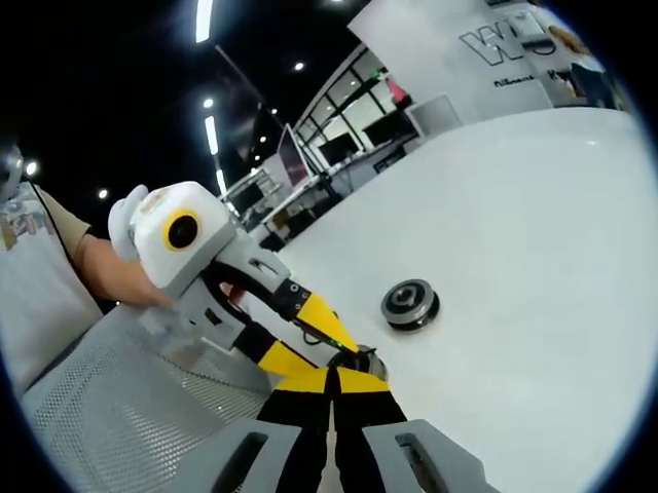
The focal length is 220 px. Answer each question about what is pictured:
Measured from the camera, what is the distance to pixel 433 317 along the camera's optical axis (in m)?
0.141

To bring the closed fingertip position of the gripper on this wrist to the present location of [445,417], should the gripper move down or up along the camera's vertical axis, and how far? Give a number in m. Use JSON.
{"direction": "down", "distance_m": 0.023}

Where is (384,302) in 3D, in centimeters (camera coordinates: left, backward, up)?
(-4.1, -16.6, -3.4)

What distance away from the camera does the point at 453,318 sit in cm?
13.3

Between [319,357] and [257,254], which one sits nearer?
[257,254]

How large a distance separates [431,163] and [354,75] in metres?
3.189

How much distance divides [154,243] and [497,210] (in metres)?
0.313

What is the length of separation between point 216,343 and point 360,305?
13.8 centimetres

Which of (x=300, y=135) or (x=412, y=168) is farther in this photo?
(x=300, y=135)

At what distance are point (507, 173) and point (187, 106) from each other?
2.866m

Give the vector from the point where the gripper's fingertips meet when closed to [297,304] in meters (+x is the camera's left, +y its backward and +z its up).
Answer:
(0.026, -0.014, 0.032)

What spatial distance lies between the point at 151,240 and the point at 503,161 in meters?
0.482

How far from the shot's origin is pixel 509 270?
128 millimetres

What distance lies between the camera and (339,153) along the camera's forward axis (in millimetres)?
2365

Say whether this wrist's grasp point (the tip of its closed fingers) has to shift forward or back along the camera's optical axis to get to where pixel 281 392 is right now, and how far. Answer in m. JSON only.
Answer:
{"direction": "back", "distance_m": 0.052}

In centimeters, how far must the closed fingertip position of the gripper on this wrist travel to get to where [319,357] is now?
6.3

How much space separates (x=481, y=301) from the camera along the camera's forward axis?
128 mm

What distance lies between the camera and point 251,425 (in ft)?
0.162

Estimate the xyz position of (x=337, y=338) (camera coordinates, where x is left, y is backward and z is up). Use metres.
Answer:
(-0.004, -0.133, -0.050)

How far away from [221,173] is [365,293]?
4183mm

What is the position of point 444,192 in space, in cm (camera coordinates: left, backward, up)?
(-18.6, -31.1, 11.1)

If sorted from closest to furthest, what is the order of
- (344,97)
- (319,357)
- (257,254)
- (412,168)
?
(257,254)
(319,357)
(412,168)
(344,97)

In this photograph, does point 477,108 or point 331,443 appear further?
point 477,108

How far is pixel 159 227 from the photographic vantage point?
98 mm

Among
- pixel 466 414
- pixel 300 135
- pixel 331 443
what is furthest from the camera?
pixel 300 135

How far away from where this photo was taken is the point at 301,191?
74.4 cm

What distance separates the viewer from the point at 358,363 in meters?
0.128
